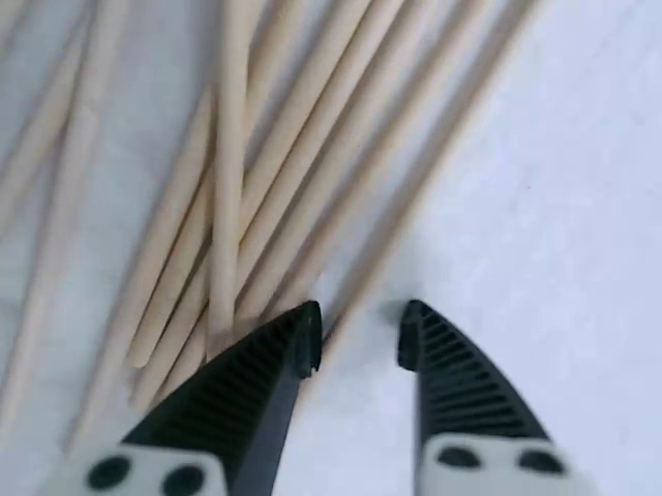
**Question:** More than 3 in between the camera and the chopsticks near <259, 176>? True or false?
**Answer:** true

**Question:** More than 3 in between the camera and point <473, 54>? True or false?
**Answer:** true

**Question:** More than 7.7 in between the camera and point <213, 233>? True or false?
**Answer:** false

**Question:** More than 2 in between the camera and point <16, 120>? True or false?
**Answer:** true

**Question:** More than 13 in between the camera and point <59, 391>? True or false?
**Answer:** false

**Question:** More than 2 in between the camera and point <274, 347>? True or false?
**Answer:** true

